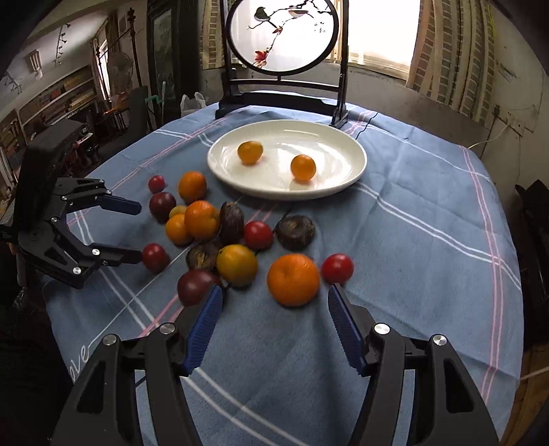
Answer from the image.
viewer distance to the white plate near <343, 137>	35.4 cm
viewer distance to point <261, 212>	26.7 cm
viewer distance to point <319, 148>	36.6 cm
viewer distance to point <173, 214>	24.1 cm
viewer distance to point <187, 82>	122.5 cm
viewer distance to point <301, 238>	21.3 cm
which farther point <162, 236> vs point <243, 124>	point <243, 124>
